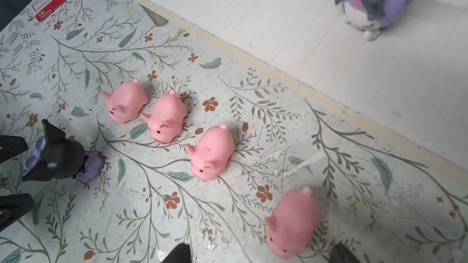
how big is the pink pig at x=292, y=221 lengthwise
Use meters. around 0.045 m
